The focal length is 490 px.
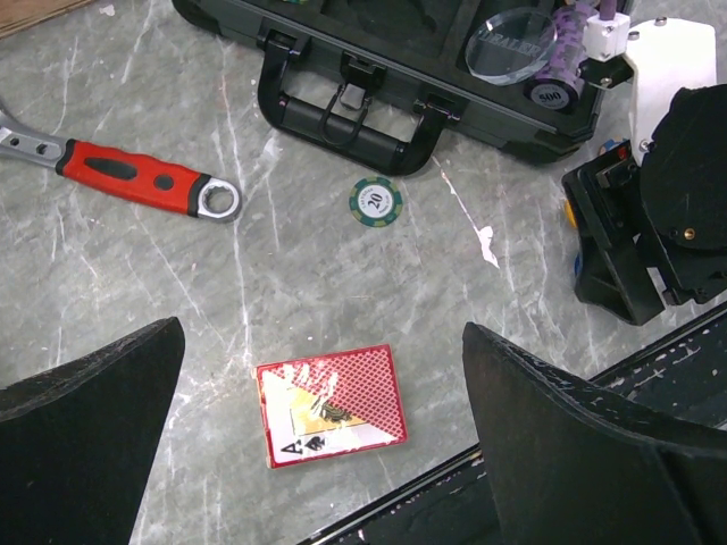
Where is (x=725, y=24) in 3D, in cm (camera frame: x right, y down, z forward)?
(32.2, -22.1, 45.0)

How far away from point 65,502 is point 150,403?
0.126 feet

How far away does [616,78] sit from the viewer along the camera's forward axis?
0.901 ft

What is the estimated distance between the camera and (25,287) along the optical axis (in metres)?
0.33

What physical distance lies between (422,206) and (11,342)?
12.18 inches

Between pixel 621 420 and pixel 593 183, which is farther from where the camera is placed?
pixel 593 183

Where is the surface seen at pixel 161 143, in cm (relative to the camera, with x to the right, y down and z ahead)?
(-15.5, -9.9, 36.9)

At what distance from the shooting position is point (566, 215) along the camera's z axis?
390 millimetres

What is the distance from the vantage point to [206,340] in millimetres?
339

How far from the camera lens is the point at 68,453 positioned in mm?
85

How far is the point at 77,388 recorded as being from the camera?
0.09 meters

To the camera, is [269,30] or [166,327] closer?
[166,327]

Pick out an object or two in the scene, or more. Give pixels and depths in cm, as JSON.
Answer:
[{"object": "card deck", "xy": [331, 404], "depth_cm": 31.8}, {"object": "case handle", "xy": [357, 125], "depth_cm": 36.0}, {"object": "red-handled wrench", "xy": [76, 161], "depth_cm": 34.4}]

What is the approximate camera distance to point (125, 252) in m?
0.35

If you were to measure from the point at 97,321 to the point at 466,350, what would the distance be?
11.33 inches

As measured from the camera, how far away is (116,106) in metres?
0.37

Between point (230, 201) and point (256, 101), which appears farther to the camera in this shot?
point (256, 101)

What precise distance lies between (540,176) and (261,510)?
32.1cm
